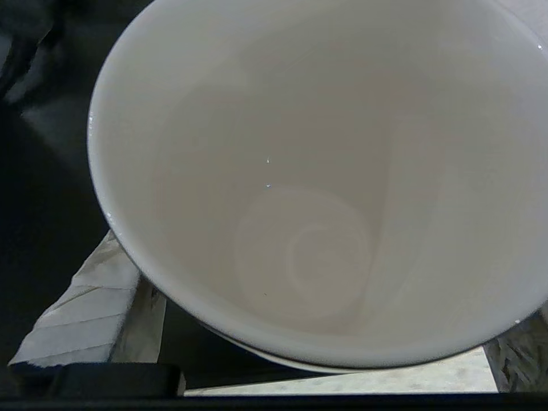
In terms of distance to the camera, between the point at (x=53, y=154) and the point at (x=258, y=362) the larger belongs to the point at (x=53, y=154).
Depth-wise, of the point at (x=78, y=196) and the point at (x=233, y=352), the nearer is the point at (x=233, y=352).
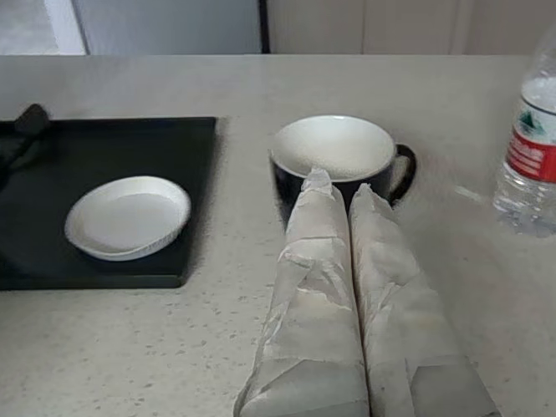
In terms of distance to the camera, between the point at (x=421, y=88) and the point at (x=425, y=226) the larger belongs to the point at (x=421, y=88).
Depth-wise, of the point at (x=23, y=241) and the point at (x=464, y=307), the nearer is the point at (x=464, y=307).
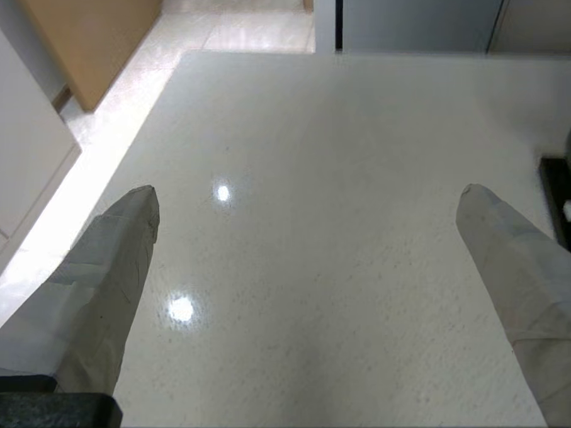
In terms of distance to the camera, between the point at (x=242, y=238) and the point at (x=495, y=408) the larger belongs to the point at (x=242, y=238).
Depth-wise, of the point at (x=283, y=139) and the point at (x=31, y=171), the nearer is the point at (x=283, y=139).
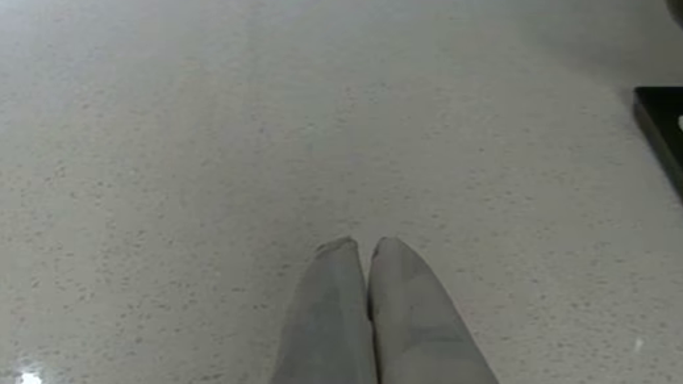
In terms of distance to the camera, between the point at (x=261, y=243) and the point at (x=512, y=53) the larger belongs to the point at (x=512, y=53).
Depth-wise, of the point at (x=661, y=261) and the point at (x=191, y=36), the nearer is the point at (x=661, y=261).
